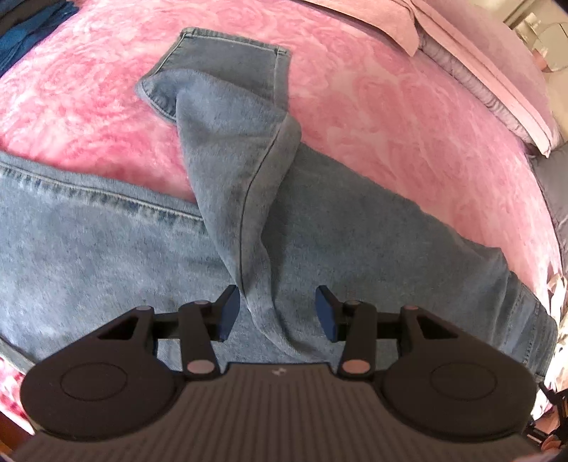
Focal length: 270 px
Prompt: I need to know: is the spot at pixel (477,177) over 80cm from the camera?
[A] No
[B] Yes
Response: [A]

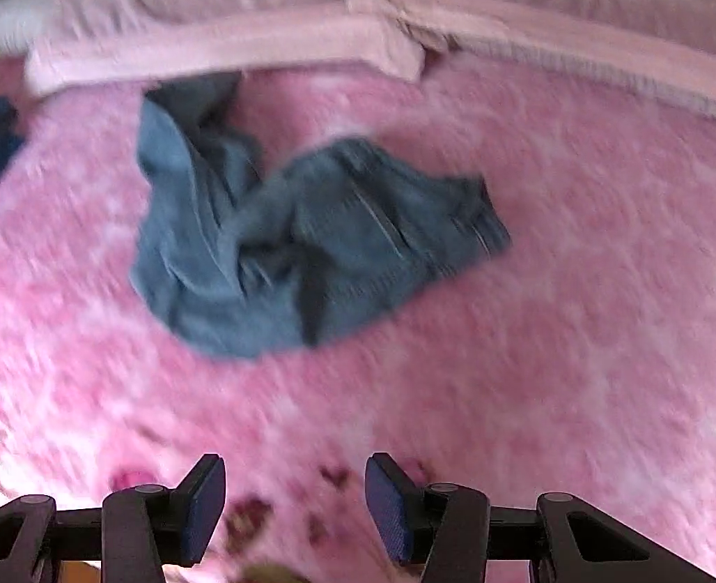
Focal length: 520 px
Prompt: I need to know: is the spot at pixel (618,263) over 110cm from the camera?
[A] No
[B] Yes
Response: [A]

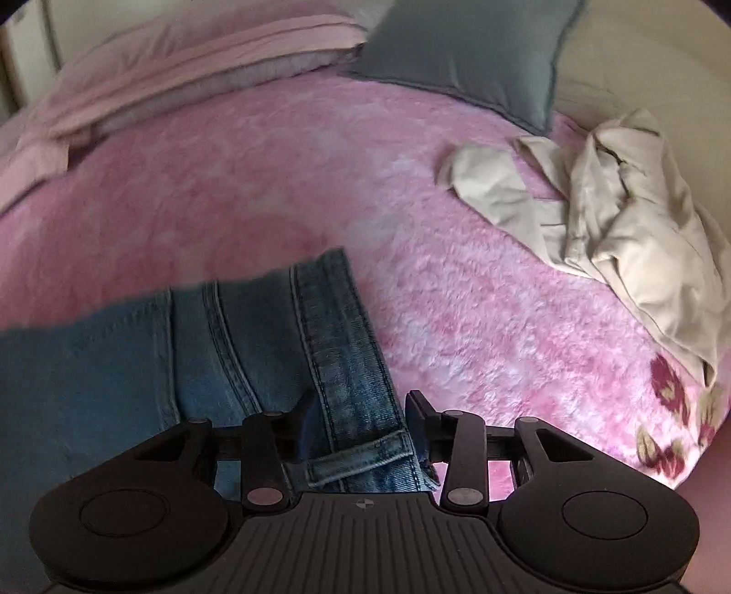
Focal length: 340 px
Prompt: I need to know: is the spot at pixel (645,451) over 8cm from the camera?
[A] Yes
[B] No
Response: [A]

